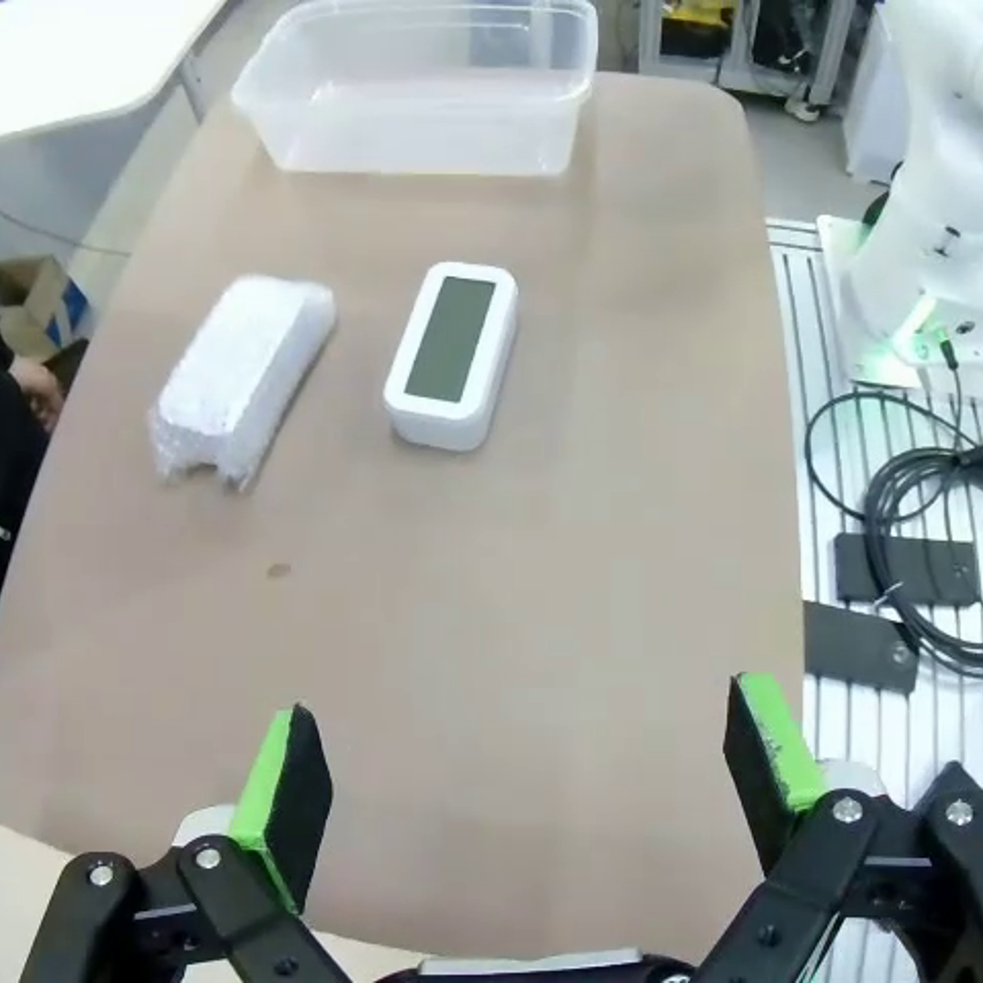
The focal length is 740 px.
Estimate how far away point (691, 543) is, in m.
0.49
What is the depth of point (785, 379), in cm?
53.4
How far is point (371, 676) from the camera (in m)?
0.47
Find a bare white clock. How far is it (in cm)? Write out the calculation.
Location: (453, 353)
Edge pixels: (402, 341), (504, 366)
Apparent span = sqrt((504 - 402)**2 + (366 - 341)**2) = 105 px
Real span ~ 7.4 cm
Distance = focal length * real span / apparent span = 740 * 7.4 / 105 = 52.2 cm
